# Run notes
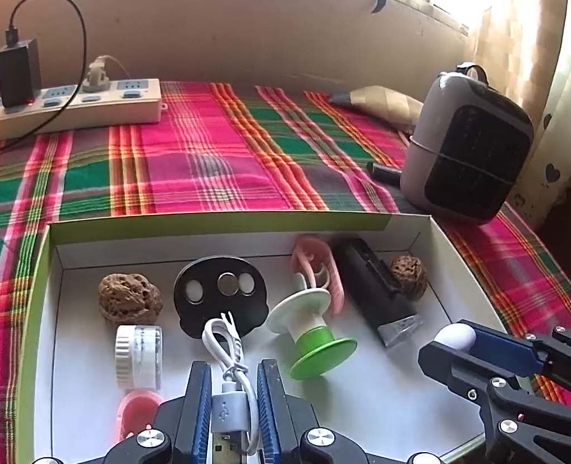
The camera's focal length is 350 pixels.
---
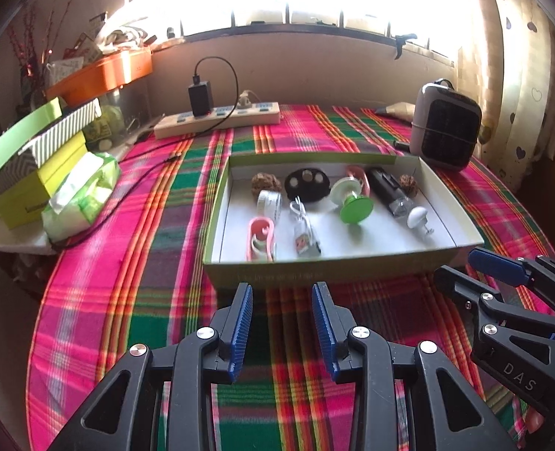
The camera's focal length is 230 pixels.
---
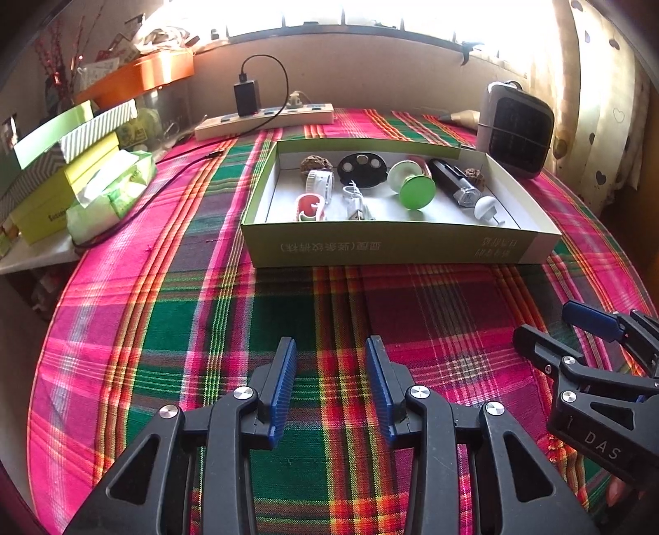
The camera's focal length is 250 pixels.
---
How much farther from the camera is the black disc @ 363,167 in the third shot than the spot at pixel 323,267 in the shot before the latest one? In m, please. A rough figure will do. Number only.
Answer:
0.07
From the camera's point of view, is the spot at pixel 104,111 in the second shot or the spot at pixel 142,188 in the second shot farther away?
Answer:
spot at pixel 104,111 in the second shot
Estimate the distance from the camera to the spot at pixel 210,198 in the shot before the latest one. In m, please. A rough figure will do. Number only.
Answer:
0.25
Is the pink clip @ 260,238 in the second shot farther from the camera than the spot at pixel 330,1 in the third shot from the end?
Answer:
nope
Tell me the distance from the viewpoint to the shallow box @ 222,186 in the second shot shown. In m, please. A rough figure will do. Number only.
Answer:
0.21
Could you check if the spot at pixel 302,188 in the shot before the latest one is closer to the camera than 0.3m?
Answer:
yep
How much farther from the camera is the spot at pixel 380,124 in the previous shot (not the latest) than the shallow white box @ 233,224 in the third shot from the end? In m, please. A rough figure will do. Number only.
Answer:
0.25
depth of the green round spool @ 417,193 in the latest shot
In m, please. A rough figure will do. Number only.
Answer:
0.19
